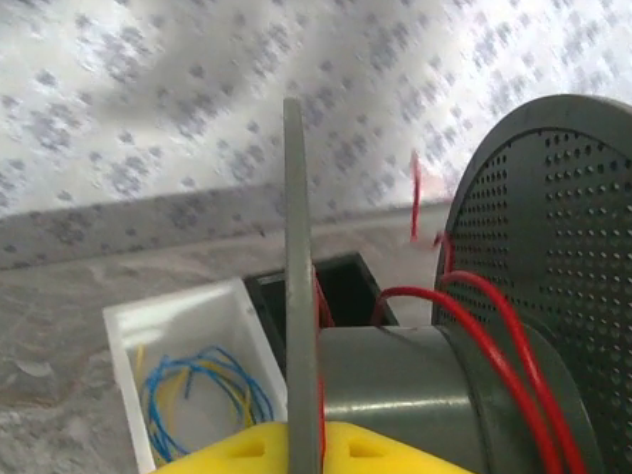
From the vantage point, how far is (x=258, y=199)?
2.010ft

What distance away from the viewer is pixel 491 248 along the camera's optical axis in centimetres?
18.0

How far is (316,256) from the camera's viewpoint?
634 millimetres

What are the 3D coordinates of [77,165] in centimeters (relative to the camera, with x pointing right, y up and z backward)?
(-21.1, 6.3, -48.4)

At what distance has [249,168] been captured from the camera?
1.865 ft

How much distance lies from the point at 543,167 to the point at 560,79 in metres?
0.557

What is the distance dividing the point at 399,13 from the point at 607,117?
39.8 centimetres

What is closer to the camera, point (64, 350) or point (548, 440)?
point (548, 440)

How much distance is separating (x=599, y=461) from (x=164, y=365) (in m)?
0.386

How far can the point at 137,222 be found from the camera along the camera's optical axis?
1.867 feet

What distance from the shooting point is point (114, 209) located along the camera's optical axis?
0.544 m

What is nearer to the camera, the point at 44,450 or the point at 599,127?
the point at 599,127

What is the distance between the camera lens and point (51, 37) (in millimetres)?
388

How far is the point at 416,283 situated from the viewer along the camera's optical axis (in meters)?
0.641

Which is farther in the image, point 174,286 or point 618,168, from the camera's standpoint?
point 174,286

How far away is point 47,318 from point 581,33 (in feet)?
1.987

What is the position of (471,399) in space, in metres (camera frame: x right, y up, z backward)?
(0.038, -0.040, -0.138)

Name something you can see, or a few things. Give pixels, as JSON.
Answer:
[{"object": "red cables", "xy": [538, 377]}]
